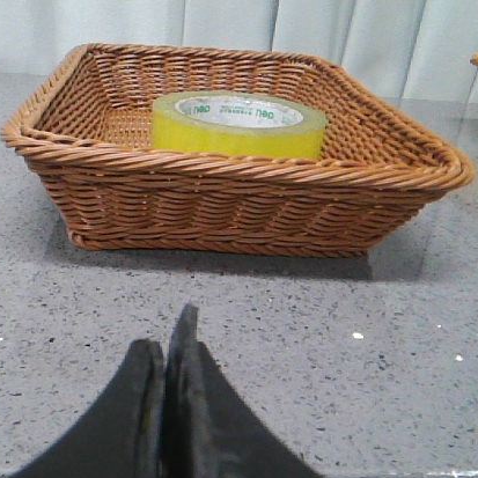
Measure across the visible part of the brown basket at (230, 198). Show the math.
Real span ≈ 22.9 cm
Edge pixels: (6, 143), (466, 158)
Span in pixels = √((466 - 6)² + (158 - 143)²) = 460 px
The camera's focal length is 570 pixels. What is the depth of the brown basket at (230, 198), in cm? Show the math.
Depth = focal length × real span / span in pixels = 570 × 22.9 / 460 = 28.4 cm
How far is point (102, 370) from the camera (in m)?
0.23
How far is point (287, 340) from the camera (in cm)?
25.1
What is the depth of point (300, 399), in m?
0.22
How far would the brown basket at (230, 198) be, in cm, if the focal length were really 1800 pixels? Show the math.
Depth = focal length × real span / span in pixels = 1800 × 22.9 / 460 = 89.6 cm
